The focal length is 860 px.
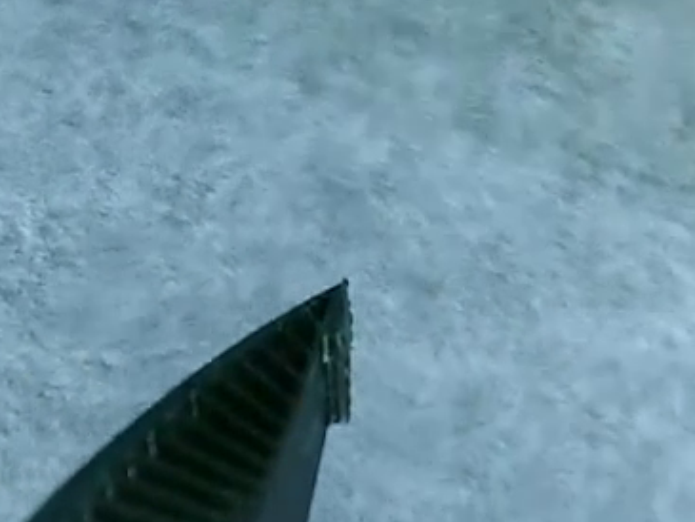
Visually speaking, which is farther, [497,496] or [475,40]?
[497,496]

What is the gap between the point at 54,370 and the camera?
0.677 feet

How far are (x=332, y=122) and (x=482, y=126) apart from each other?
31 mm

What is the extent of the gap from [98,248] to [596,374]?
0.372 feet

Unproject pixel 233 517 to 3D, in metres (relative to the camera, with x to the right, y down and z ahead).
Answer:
(-0.012, 0.026, 0.092)

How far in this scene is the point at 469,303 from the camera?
0.615 ft

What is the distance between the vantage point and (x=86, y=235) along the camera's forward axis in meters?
0.19

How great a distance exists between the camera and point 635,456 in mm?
194

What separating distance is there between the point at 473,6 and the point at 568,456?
4.03 inches

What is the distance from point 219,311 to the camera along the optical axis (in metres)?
0.20

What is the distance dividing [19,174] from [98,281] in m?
0.03

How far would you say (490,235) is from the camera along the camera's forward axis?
0.18 m

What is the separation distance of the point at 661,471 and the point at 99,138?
0.14 meters

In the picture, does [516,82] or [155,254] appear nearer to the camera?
[516,82]

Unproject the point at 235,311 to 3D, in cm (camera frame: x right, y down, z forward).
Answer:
(-2.5, 1.1, 19.5)

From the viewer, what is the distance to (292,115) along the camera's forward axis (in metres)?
0.18

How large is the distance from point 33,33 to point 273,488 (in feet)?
0.40

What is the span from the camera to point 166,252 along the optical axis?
19.3cm

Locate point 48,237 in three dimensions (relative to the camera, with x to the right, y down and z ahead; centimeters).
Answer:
(-6.6, -0.6, 19.5)

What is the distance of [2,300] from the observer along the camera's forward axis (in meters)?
0.20

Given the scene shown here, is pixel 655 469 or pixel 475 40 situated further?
pixel 655 469
